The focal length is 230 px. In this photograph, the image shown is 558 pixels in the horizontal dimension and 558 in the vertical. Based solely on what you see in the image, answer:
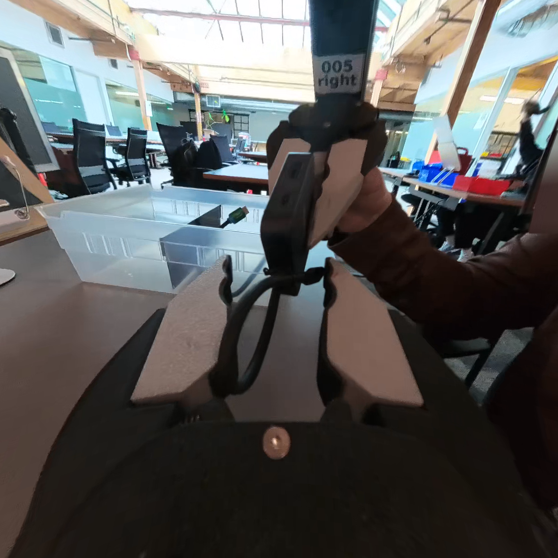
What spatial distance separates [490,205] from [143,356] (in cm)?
220.5

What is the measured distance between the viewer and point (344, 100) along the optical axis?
203mm

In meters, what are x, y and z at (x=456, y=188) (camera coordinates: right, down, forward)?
(1.469, -0.746, 1.935)

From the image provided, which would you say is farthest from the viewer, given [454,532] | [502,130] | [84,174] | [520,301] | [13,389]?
[502,130]

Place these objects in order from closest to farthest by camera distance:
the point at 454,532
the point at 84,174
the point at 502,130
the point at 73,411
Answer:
the point at 454,532
the point at 73,411
the point at 84,174
the point at 502,130

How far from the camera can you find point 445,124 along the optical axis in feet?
6.19

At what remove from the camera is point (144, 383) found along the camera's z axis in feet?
0.21

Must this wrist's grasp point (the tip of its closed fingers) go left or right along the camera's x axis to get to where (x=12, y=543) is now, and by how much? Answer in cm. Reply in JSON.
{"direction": "left", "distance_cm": 13.4}

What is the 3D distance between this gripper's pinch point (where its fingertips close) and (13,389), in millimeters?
236

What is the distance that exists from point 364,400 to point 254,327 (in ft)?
0.70

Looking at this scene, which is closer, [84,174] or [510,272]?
[510,272]

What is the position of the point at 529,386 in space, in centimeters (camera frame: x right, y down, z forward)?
(26.1, 11.1, 24.3)

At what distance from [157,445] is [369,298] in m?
0.08

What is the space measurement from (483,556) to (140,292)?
0.35 metres

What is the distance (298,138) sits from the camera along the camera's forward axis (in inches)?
7.38

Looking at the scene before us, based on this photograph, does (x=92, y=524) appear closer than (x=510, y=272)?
Yes

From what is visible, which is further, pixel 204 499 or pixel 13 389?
pixel 13 389

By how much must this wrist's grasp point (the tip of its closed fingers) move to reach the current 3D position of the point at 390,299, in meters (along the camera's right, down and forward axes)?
(0.158, 0.043, 0.178)

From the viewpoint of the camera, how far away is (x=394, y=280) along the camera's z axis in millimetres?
304

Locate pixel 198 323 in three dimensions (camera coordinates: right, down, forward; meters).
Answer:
(-0.029, 0.016, 0.085)

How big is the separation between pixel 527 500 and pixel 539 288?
23.5 centimetres

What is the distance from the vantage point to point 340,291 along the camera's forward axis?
101 millimetres

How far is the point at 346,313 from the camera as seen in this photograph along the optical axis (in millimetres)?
90

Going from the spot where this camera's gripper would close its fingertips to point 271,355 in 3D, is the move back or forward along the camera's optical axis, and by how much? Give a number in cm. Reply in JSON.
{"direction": "forward", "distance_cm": 8.3}

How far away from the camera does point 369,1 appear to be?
0.14 m

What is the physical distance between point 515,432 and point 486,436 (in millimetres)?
287

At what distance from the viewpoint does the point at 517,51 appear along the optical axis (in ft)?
12.08
